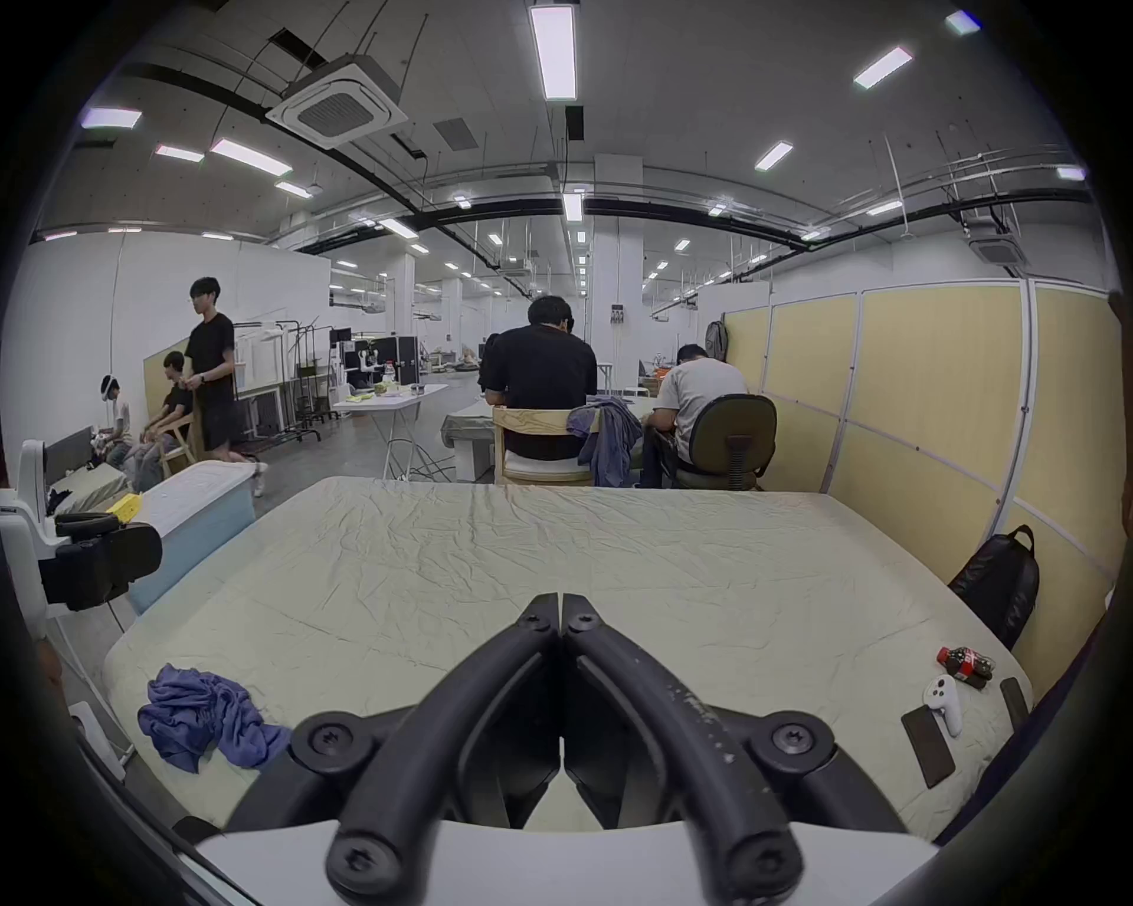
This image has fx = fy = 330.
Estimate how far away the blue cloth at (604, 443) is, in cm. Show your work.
True size ≈ 27.7 cm
Edge pixels: (579, 452), (643, 430)
Apparent size = √((643 - 579)² + (452 - 430)²) = 68 px
Distance = focal length · true size / apparent size = 330 · 27.7 / 68 = 134.4 cm
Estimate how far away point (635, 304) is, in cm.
592.9
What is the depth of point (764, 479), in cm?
210.3
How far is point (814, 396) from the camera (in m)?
1.568
